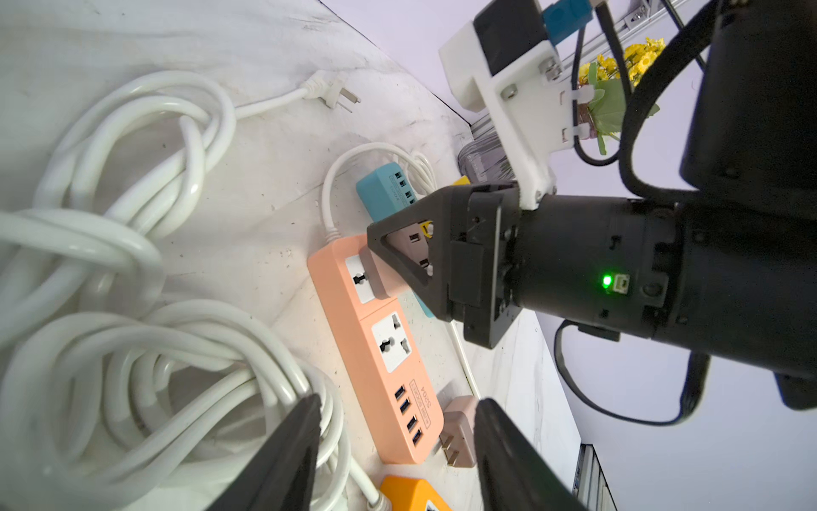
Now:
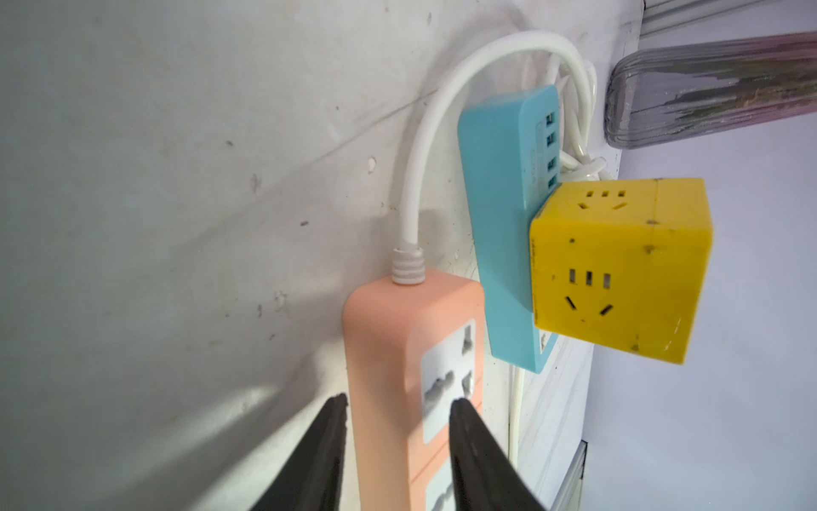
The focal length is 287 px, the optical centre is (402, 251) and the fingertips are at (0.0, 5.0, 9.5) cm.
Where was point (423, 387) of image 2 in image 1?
[350, 274]
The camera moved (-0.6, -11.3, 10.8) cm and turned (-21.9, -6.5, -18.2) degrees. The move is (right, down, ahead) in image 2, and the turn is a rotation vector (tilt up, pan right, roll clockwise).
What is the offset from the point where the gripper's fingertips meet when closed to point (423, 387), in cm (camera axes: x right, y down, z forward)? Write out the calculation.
Same point in image 1: (350, 274)
Lens distortion: small
With the camera's turn undone = (350, 274) rotated by (21.9, 6.5, 18.2) degrees = (394, 151)
Disparity in y = 151 - 387 = -236 px
Pixels from centre = 151 - 251 = -100 px
Depth = (focal length * move down - pixels from centre * move ahead) / disparity = (287 * (-11.3) - (-100) * 10.8) / (-236) = (-3243.1 - (-1080)) / (-236) = -2163.1 / (-236) = 9.2 cm
Right of the camera ~ 0.7 cm
Down from the camera ~ 4.1 cm
Offset = (right, down, depth) - fingertips = (0.7, 4.1, 9.2) - (0.0, 5.0, 9.5) = (0.7, -0.9, -0.3) cm
Between the fingers? maybe
